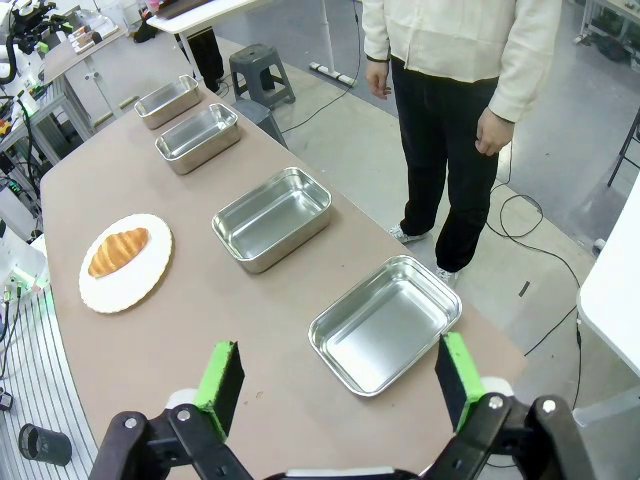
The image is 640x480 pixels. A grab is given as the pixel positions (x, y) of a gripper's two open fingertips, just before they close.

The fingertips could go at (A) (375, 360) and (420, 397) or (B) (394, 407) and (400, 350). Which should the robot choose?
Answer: B

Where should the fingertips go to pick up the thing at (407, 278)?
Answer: [[414, 340], [438, 362]]

